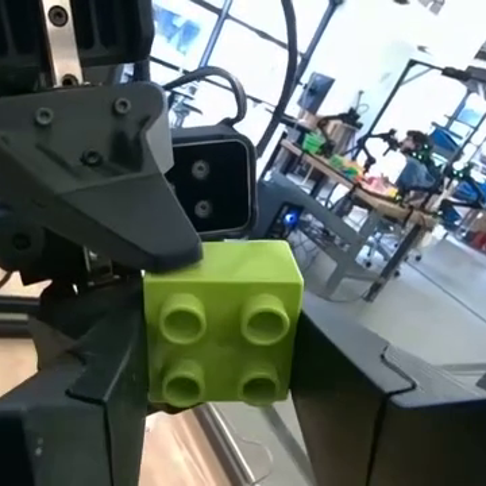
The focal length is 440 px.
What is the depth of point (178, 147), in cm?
19.0
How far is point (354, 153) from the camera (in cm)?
412.1
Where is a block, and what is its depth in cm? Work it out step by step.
Position in the image: (224, 304)
Opposite edges: (223, 241), (225, 399)
Span in pixels = sqrt((225 - 223)^2 + (399 - 241)^2) = 158 px
True span ≈ 3.6 cm
Distance = focal length * true span / span in pixels = 440 * 3.6 / 158 = 10.0 cm
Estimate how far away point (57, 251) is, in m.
0.168
